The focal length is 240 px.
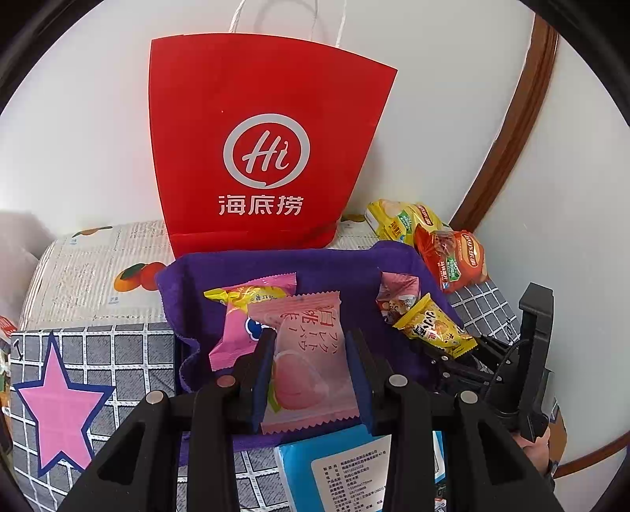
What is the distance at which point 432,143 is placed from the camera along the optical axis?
1.267 feet

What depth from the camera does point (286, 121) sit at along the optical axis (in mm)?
185

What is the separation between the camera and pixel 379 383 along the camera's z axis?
72mm

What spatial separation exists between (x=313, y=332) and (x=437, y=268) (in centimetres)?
30.2

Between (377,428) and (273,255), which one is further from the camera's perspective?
(273,255)

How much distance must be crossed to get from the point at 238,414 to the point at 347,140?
0.24 m

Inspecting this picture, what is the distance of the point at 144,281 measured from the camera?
10.12 inches

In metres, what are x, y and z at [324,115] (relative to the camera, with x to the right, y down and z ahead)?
(0.013, -0.146, 0.189)

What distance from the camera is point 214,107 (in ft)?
0.51

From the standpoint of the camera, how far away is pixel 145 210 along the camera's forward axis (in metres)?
0.31

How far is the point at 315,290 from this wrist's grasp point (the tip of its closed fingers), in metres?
0.17

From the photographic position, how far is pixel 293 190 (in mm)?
252

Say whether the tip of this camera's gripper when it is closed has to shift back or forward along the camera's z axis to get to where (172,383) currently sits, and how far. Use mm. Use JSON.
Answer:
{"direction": "forward", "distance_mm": 61}

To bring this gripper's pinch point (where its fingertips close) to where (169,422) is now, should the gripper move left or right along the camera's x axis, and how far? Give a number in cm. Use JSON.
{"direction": "left", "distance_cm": 4.4}

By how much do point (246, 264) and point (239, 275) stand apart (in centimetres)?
1.5

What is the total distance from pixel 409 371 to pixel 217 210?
0.29 m

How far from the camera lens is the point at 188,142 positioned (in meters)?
0.17

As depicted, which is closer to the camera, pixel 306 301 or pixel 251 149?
pixel 306 301

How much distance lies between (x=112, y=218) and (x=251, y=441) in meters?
0.38

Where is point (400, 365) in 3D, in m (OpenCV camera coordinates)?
(0.107, 0.109, 0.258)

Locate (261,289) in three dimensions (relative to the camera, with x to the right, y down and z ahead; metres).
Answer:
(-0.044, 0.014, 0.212)

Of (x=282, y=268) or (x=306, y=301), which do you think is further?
(x=282, y=268)

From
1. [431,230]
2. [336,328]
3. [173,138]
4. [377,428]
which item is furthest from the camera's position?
[431,230]

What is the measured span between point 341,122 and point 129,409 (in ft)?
1.14

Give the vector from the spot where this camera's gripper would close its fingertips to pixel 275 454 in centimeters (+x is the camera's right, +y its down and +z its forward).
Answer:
(-2.6, 10.4, 1.6)

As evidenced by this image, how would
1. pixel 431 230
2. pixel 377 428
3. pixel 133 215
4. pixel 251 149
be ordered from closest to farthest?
pixel 377 428 < pixel 251 149 < pixel 133 215 < pixel 431 230

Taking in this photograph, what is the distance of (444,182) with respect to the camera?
48.5 cm
